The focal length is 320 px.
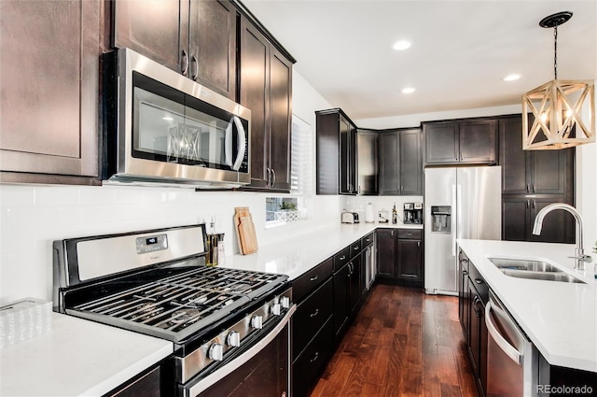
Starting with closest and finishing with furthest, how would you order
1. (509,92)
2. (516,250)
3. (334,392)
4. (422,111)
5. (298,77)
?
(334,392)
(516,250)
(298,77)
(509,92)
(422,111)

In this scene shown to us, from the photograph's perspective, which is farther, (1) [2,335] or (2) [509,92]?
(2) [509,92]

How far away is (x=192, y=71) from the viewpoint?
143cm

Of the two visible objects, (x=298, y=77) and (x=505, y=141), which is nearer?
(x=298, y=77)

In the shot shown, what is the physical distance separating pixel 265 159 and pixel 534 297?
1.65 meters

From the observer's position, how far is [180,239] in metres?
1.73

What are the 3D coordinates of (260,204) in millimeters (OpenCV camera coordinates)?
(-323, 48, 2709)

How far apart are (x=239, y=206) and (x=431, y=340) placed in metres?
2.24

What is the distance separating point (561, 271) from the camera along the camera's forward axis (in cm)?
209

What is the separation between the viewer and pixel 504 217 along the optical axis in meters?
4.39

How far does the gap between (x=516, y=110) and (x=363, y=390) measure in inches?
179

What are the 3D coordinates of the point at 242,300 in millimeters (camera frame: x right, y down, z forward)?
(-228, 418, 1303)

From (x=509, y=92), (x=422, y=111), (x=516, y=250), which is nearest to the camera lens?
(x=516, y=250)

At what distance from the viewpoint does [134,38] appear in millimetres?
1151

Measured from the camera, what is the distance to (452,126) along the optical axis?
4.64m

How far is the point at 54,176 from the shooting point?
91 centimetres

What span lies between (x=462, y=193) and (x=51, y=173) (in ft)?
14.7

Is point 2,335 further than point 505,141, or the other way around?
point 505,141

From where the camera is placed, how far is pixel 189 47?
1421mm

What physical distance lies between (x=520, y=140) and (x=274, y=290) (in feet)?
14.3

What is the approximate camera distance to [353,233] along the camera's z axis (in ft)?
12.9

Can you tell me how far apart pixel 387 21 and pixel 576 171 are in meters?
3.49

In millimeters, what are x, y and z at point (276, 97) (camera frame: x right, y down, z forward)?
(-161, -741, 2330)
